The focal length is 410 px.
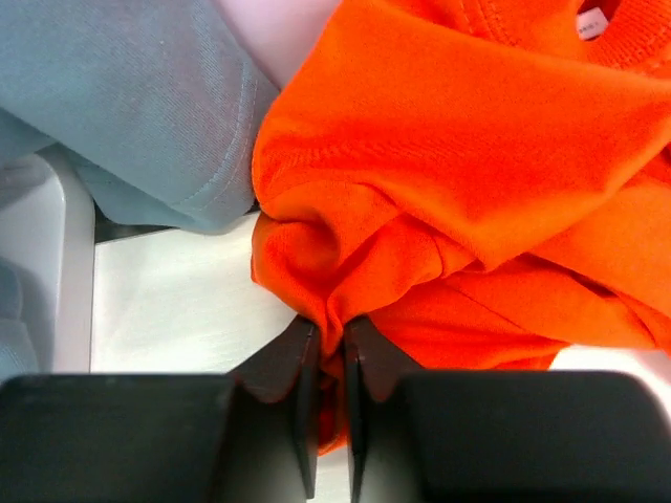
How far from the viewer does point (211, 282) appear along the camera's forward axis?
0.17m

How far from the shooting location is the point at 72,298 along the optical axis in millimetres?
145

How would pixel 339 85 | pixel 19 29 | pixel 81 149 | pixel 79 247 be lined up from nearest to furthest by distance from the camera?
pixel 19 29 → pixel 81 149 → pixel 339 85 → pixel 79 247

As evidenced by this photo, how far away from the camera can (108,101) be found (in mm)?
92

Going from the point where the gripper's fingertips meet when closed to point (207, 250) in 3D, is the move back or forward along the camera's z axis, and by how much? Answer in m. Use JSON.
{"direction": "forward", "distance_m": 0.020}

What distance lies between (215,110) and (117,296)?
3.63 inches

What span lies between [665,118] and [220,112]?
0.13 m

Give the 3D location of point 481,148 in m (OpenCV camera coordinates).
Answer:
(0.046, -0.031, 0.125)

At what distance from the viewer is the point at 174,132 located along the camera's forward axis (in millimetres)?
110

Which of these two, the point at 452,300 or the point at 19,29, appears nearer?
the point at 19,29

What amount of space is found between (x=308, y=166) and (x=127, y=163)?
0.05 meters

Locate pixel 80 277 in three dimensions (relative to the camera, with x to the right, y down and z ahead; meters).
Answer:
(-0.093, 0.010, 0.151)

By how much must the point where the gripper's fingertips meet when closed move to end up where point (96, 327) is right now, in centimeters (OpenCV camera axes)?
(-9.1, 0.9, 1.0)

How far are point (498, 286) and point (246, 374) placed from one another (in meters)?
0.09

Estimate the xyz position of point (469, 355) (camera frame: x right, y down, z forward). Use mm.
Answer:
(46, 36, 138)

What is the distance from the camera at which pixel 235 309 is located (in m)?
0.16

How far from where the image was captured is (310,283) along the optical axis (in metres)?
0.13

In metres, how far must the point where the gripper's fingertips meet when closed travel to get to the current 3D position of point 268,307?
0.03

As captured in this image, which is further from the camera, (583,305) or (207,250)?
(207,250)

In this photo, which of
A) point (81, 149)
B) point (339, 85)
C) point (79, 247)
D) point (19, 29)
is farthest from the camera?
point (79, 247)

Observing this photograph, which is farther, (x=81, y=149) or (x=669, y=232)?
(x=669, y=232)

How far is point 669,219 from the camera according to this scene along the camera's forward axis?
0.13m

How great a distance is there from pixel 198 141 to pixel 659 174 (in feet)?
0.49

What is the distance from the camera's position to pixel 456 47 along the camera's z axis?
0.12 metres

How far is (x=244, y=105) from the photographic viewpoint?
4.88 inches

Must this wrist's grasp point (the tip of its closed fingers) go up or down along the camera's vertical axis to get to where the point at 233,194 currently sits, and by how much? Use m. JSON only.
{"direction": "up", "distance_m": 0.040}
